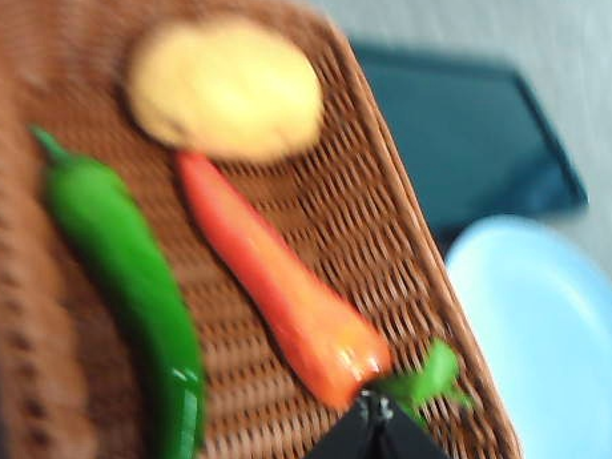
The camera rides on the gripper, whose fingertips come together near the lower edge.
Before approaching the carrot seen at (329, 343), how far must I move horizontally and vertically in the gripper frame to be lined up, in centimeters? 2.2 centimeters left, 4.4 centimeters down
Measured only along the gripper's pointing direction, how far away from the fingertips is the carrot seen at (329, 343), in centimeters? ~13.7 centimeters
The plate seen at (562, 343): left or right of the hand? right
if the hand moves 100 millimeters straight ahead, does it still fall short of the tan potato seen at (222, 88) yep
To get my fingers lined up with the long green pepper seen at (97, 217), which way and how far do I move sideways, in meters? 0.111 meters left
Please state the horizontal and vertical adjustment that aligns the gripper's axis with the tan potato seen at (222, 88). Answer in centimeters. 7.0 centimeters left, 6.1 centimeters up
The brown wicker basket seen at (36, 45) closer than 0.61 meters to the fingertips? yep
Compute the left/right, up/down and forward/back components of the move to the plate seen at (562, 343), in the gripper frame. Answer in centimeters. 13.3 centimeters right, 11.7 centimeters down, 29.1 centimeters forward
